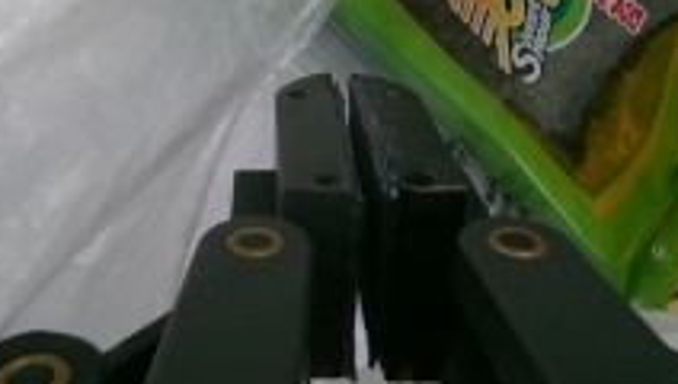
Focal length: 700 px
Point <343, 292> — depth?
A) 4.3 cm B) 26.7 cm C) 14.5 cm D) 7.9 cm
D
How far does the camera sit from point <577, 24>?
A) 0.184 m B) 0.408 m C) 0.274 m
A
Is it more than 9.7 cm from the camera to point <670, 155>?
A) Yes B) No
A
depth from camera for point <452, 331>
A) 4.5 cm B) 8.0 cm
B
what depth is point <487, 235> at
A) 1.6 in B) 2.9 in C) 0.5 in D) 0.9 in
B
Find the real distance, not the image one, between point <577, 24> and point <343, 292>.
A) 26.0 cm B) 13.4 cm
B
